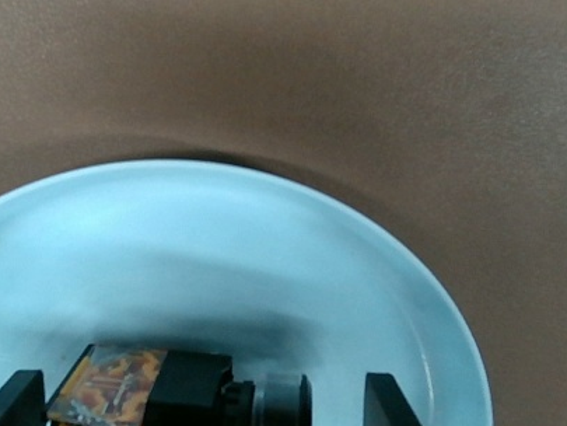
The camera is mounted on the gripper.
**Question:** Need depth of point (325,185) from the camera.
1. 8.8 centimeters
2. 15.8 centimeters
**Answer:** 2. 15.8 centimeters

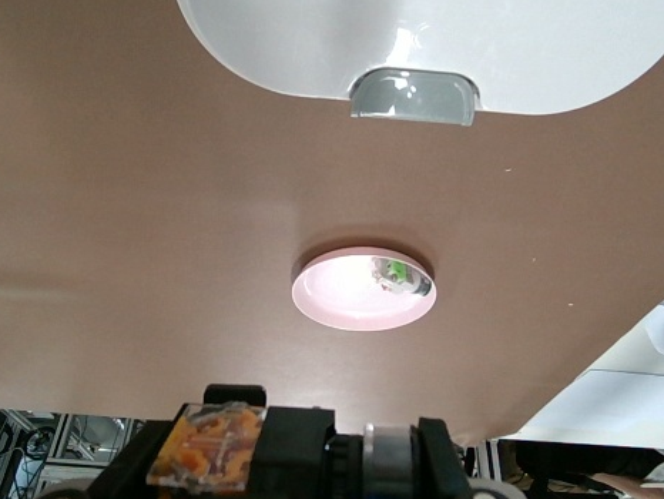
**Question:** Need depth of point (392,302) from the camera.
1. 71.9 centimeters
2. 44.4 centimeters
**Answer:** 1. 71.9 centimeters

